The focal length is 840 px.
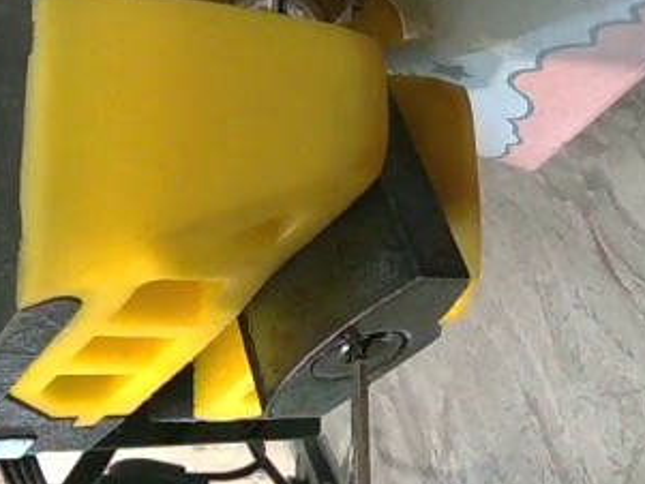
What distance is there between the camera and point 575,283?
219mm

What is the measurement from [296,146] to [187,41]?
15mm

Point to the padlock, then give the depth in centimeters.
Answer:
(331, 292), 8.8 centimeters

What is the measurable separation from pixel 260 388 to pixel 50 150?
37mm

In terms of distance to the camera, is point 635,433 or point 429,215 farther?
point 635,433

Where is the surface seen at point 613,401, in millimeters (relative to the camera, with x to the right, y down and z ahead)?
(70, 38, 198)

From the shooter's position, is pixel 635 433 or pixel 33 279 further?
pixel 635 433

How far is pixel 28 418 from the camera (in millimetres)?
111

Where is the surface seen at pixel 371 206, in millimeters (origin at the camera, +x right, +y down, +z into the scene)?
(5, -4, 85)

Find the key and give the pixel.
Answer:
[361,448]

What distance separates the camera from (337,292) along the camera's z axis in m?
0.087

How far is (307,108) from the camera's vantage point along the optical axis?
0.081 meters

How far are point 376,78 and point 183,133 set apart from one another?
2.0 cm

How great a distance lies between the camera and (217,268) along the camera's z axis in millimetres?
85

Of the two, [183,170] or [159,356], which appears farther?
[159,356]

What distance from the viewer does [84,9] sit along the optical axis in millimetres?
83

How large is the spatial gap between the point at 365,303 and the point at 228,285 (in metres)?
0.016

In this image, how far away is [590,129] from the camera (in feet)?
0.707

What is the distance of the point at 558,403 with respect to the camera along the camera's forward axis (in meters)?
0.226
